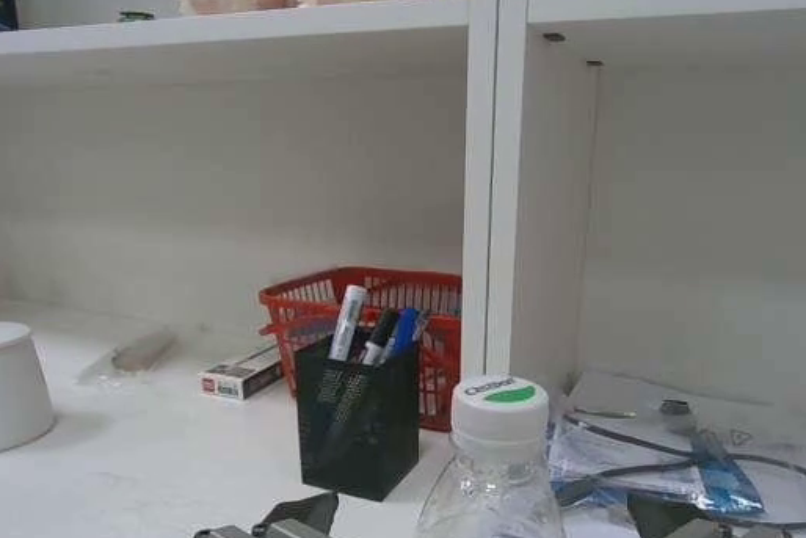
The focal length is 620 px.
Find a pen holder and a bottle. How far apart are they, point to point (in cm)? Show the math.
Pen holder: pixel (358, 410), depth: about 44.7 cm
Bottle: pixel (490, 504), depth: about 19.9 cm
Gap in the image plane: about 8.2 cm
Depth gap = 44.7 - 19.9 = 24.8 cm
Distance = sqrt(gap in the image plane^2 + depth gap^2) = sqrt(8.2^2 + 24.8^2) = 26.1 cm
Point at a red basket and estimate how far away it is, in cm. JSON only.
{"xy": [301, 305], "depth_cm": 56.9}
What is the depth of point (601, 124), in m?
0.597
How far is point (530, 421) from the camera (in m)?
0.197
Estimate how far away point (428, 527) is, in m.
0.213
